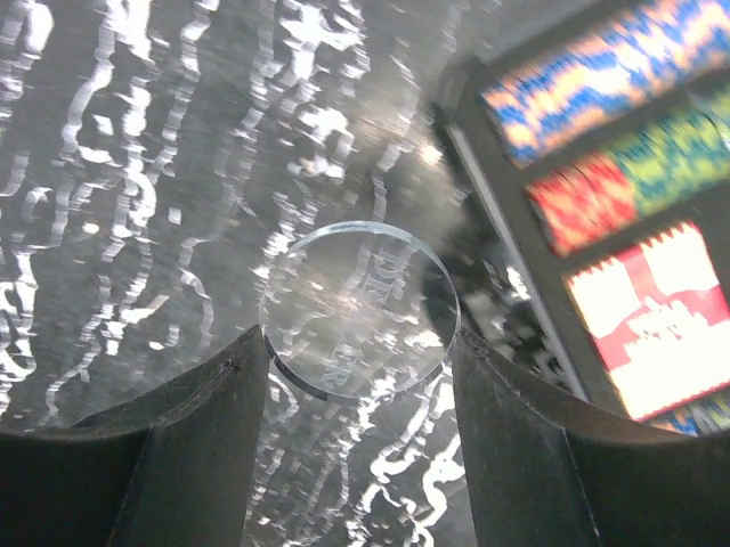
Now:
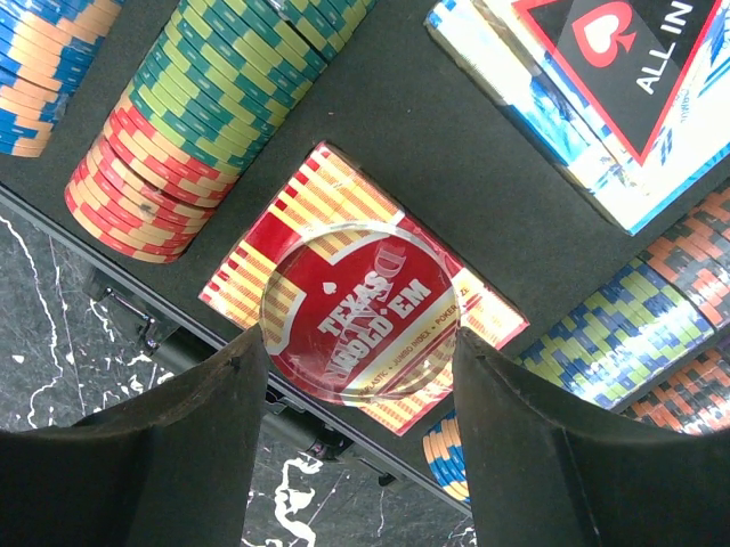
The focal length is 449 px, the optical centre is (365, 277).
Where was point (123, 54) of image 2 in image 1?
[609, 139]
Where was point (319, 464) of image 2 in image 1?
hidden
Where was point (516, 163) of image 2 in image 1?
out of view
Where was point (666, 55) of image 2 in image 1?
out of view
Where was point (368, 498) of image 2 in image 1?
hidden
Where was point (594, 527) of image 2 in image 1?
on the gripper
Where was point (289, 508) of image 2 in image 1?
[439, 477]
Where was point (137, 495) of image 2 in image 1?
on the gripper
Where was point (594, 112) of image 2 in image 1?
out of view
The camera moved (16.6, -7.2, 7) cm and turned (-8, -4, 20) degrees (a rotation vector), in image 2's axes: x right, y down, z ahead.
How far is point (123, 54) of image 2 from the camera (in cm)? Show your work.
Match in image 1: (609, 139)
Lens distortion: small
Without the rotation = (609, 139) rotated by (8, 4, -20) degrees = (588, -31)
Disparity in x = 588 - 123 = 465 px
Pixels from centre = 588 - 365 = 223 px
Depth = (focal length · move right - pixels from centre · move ahead) / disparity = (449 · 16.6 - 223 · 7) / 465 = (7453.4 - 1561) / 465 = 5892.4 / 465 = 12.7 cm
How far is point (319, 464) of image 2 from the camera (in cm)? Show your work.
Match in image 1: hidden, so can't triangulate
Depth by eye ≈ 25.9 cm
